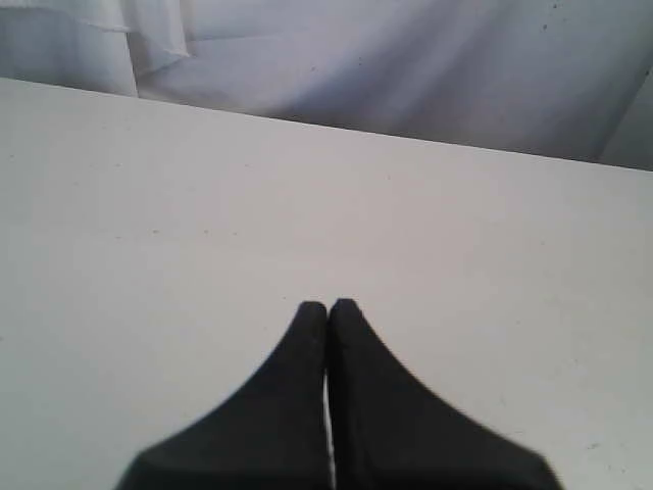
As far as I can tell, the table at 154,204 is 18.9 in from the camera.
Point 554,429 sits 12.7 in from the camera.
Point 620,86 sits 32.6 in from the camera.
